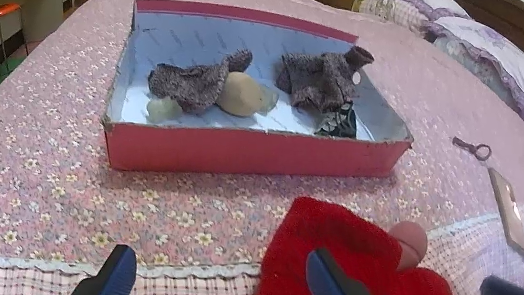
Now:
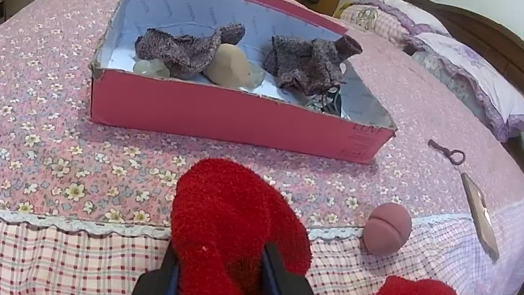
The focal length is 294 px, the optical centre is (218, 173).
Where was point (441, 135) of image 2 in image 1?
[467, 129]
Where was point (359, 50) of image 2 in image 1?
[370, 59]
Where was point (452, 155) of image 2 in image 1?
[478, 151]
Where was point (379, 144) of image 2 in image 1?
[396, 157]
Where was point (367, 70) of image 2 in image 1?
[389, 68]
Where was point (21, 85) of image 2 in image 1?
[42, 136]
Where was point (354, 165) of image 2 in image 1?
[373, 180]
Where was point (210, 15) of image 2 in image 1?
[218, 40]
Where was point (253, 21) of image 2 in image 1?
[262, 41]
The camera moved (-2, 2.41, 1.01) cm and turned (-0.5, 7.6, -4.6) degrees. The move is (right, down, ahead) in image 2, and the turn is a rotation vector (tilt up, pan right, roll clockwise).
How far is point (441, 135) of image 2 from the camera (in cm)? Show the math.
Match in image 1: (467, 129)
Lens distortion: too large to triangulate
Estimated depth ≈ 48.7 cm
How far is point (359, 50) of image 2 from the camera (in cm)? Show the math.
Match in image 1: (370, 59)
Lens distortion: too large to triangulate
Estimated depth ≈ 28.9 cm
